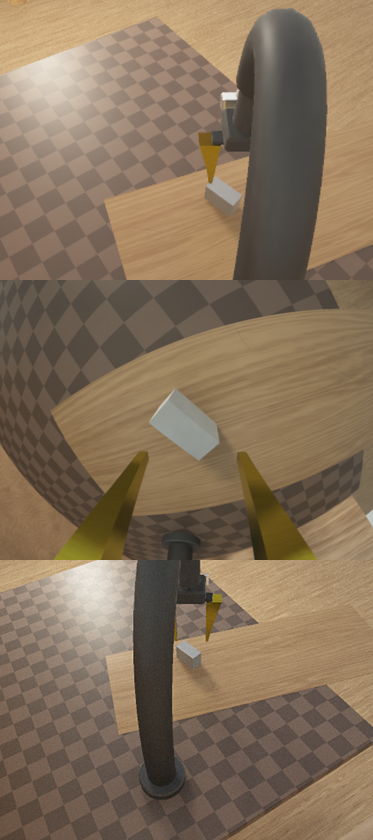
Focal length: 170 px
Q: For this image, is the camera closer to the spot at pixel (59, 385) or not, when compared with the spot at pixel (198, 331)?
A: no
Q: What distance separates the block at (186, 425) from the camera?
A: Depth: 0.143 meters.
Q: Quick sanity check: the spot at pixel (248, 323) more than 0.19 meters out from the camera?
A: no
